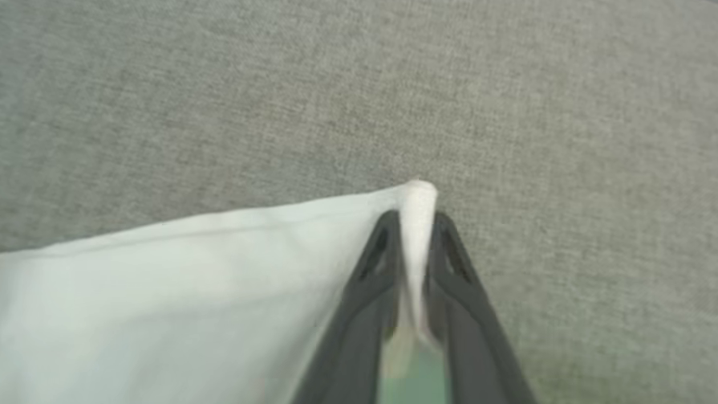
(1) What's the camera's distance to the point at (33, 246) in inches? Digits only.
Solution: 3.6
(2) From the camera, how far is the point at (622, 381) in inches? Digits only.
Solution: 3.2
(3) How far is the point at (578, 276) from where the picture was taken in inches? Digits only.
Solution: 3.5
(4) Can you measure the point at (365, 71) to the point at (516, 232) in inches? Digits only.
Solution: 2.2
